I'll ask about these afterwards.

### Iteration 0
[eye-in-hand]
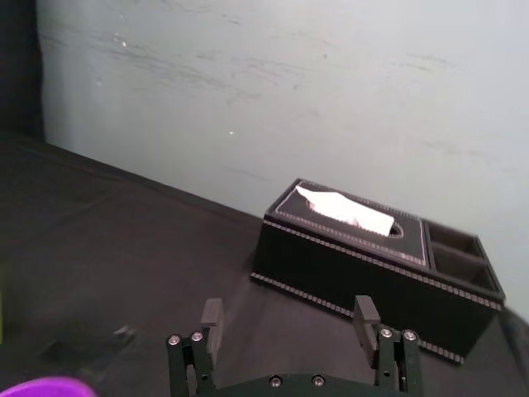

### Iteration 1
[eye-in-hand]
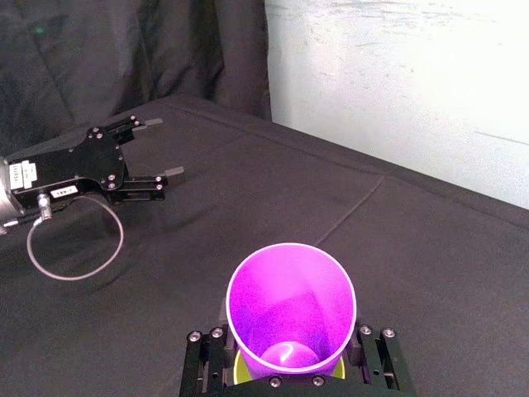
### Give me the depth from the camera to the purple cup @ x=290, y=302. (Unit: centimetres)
18.4 cm

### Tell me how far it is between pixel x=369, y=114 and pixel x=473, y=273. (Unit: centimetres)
54.1 cm

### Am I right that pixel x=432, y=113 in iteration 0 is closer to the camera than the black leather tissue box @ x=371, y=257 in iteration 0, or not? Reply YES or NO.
NO

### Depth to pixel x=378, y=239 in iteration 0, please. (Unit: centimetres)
34.2 cm

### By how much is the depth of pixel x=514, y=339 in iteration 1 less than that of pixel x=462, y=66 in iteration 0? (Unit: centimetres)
30.0 cm

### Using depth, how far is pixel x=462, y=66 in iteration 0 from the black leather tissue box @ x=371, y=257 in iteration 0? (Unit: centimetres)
45.3 cm

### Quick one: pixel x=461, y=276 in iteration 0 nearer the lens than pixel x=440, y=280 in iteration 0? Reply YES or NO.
NO

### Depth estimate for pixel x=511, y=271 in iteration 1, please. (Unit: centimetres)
31.8 cm

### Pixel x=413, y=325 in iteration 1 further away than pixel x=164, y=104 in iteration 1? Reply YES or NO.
NO

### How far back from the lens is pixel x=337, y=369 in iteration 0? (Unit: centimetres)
30.5 cm

